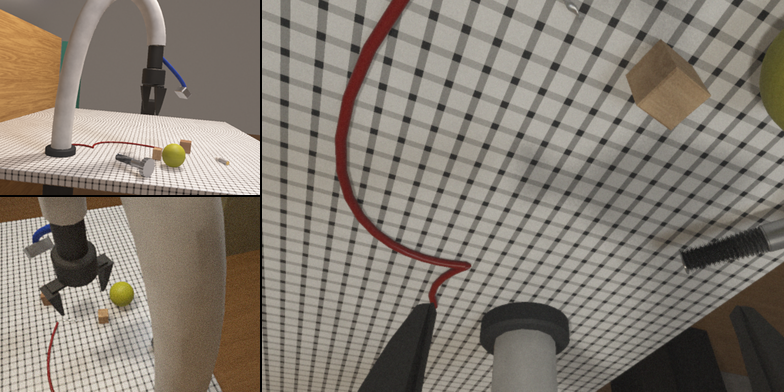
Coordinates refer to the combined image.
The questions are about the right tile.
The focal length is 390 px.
- Going 0.27 meters along the direction the fingers point: short of the bolt still?
- No
- How far left or right of the fingertips is the block (metres)?
- Right by 0.05 meters
- How far forward until the jaws are level with the block (metres)?
- Around 0.10 meters
- Is the bolt on the left or right of the gripper as seen in the photo?
- Right
